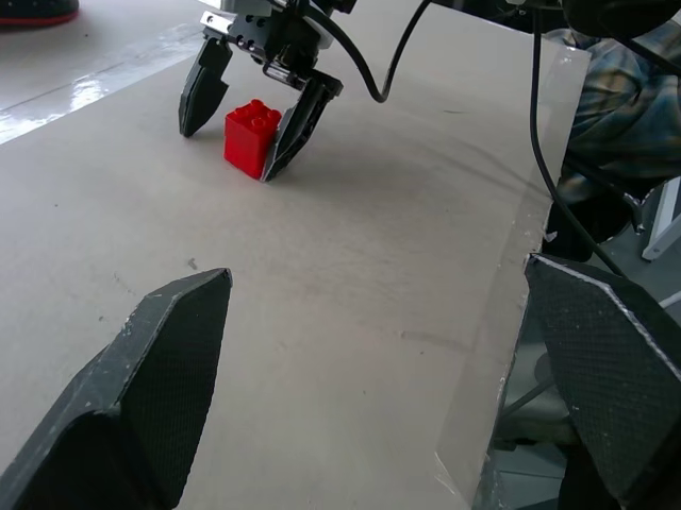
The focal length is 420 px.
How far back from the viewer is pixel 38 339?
0.19 metres

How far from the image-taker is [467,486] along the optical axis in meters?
0.17

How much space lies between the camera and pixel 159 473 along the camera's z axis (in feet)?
0.21

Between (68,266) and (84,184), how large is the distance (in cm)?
7.1

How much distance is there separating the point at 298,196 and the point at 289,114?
5.5 centimetres

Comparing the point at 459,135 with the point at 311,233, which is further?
the point at 459,135

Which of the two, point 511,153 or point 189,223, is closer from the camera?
point 189,223

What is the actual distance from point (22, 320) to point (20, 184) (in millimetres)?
109

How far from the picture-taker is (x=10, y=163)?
271mm

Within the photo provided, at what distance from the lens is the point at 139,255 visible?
0.765 feet

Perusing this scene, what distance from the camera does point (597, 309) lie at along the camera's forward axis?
0.07 m

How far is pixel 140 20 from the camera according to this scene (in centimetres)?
44.2

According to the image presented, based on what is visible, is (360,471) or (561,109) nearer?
(360,471)

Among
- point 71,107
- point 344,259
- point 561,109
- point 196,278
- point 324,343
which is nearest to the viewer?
point 196,278

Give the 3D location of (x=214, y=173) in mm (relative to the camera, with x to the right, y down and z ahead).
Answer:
(-87, -58, 290)

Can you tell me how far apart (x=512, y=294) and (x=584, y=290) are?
180mm

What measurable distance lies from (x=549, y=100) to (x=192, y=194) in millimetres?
377

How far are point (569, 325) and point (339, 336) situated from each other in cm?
14.2

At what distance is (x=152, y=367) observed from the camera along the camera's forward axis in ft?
0.21

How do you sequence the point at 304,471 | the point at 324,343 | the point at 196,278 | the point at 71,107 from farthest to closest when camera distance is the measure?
the point at 71,107 → the point at 324,343 → the point at 304,471 → the point at 196,278

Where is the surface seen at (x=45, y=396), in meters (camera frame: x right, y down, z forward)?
(-0.125, 0.060, 0.176)

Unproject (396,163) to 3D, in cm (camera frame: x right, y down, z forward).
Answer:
(4.3, -7.3, 32.6)

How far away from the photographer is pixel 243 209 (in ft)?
0.89
